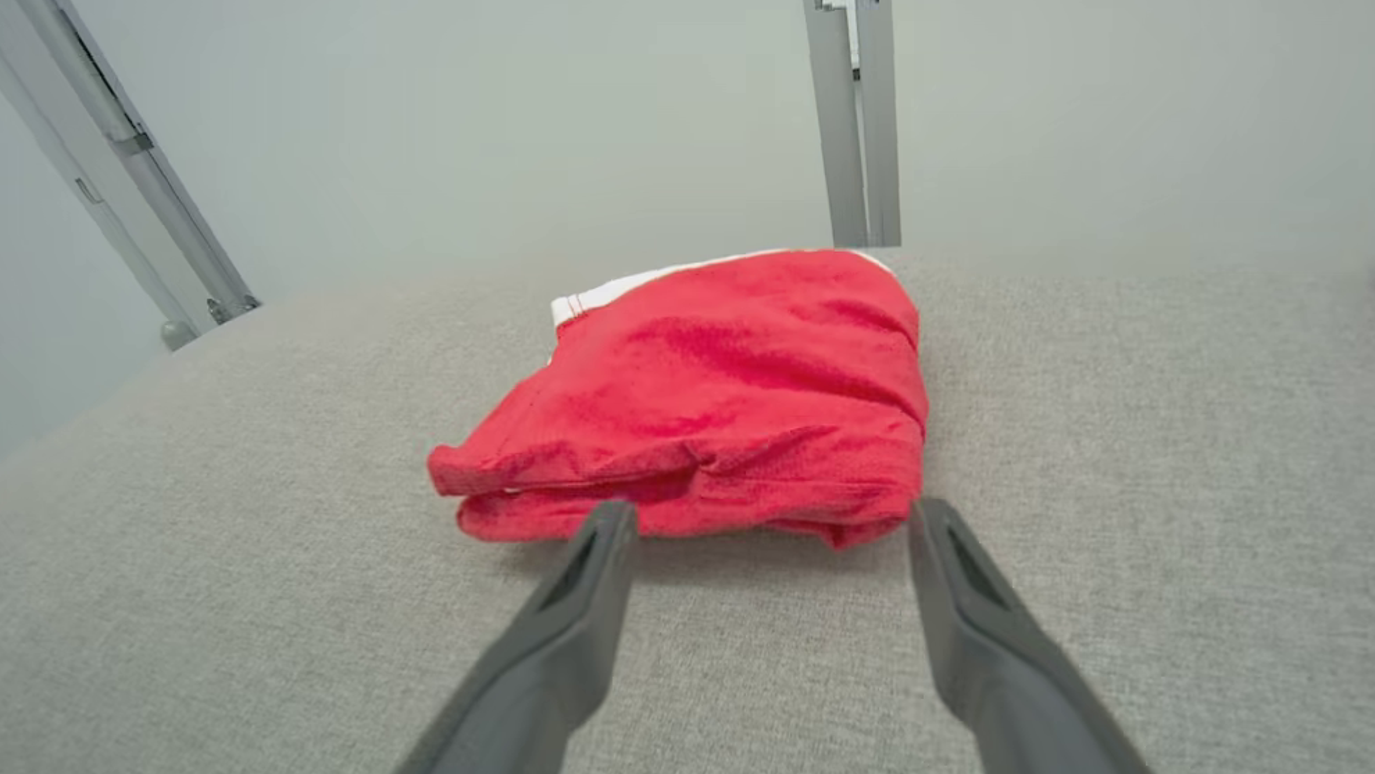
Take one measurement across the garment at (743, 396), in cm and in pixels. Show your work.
Physical size ≈ 15.1 cm
Edges: (511, 392), (925, 400)
Size in pixels = √((925 - 511)² + (400 - 392)²) = 414 px
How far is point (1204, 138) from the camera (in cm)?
58.5
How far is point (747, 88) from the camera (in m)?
0.689
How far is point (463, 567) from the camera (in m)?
0.254
